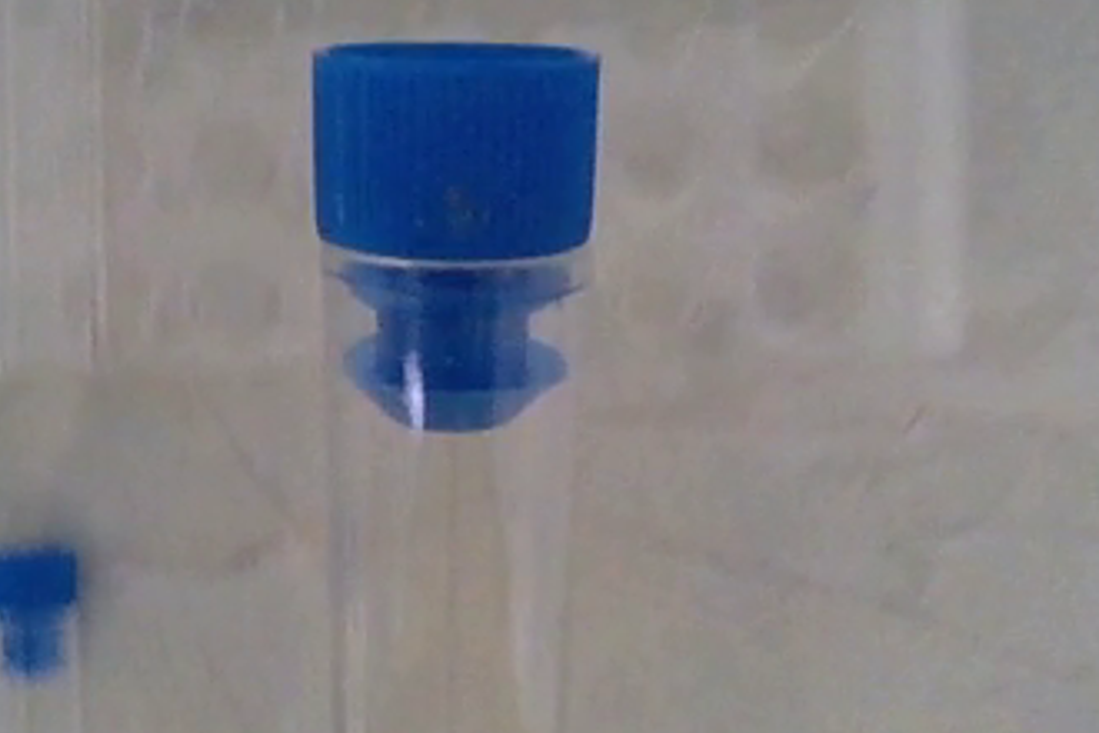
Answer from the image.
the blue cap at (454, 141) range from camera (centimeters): 6.9
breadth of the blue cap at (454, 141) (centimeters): 1.5
